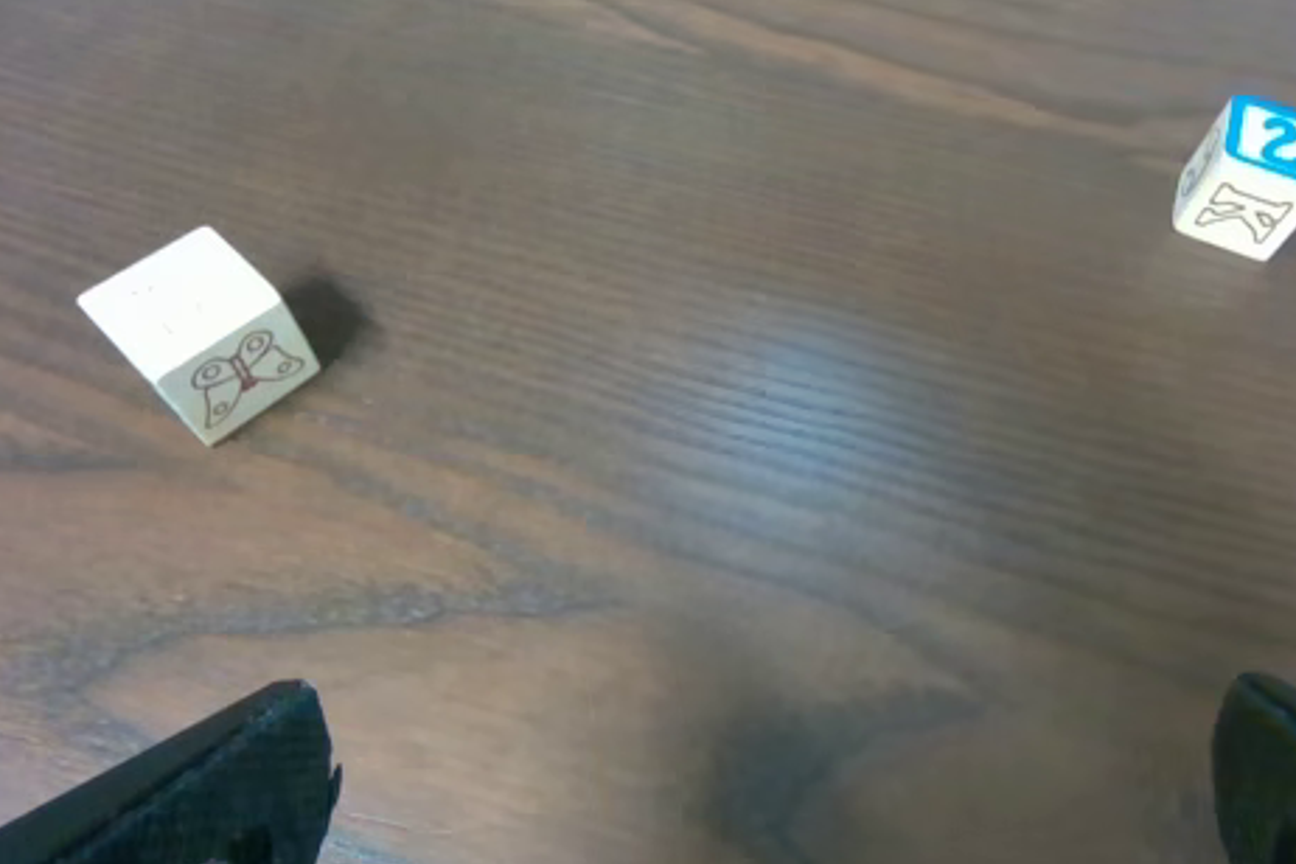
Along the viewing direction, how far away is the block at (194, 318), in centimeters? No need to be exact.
The depth is 19 cm.
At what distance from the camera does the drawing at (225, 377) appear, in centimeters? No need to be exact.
20 cm or so.
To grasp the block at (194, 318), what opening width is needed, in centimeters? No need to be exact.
3 cm wide.
